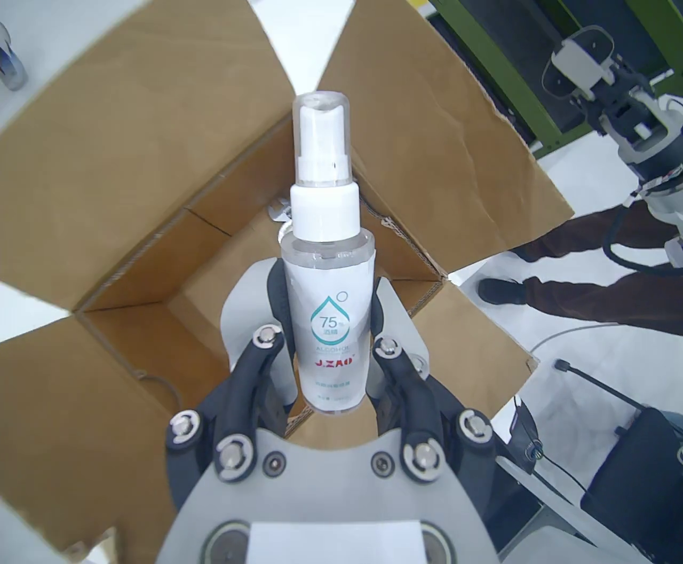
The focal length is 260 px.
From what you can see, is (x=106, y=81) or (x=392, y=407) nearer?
(x=392, y=407)

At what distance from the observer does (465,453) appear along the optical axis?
6.5 cm

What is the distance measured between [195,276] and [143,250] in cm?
14.2

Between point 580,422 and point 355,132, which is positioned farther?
point 580,422

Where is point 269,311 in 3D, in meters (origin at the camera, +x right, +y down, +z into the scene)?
(-0.025, 0.011, 0.103)

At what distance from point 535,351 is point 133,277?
153.1 cm

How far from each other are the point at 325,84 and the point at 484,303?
117.7 cm

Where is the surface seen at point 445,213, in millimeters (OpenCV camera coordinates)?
(110, -68, 244)

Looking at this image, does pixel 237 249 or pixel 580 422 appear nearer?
pixel 237 249

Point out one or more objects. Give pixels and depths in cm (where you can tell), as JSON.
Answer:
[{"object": "clear spray bottle", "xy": [327, 320]}, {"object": "open cardboard box", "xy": [132, 134], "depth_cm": 19.8}]

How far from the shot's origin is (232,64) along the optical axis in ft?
0.701

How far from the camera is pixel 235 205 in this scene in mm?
322

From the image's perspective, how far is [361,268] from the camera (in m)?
0.105

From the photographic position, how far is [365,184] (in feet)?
0.895

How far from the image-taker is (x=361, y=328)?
12.0 centimetres

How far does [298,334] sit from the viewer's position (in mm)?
121

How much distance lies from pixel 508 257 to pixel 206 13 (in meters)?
1.362

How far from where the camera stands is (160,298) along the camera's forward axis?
1.218 feet
